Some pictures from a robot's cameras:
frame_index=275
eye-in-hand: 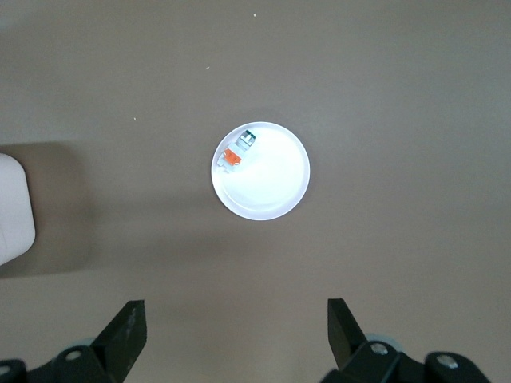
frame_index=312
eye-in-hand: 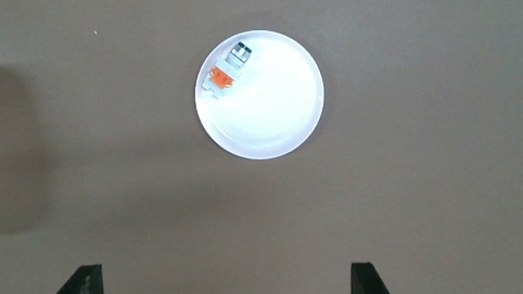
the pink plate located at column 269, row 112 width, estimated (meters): 0.185
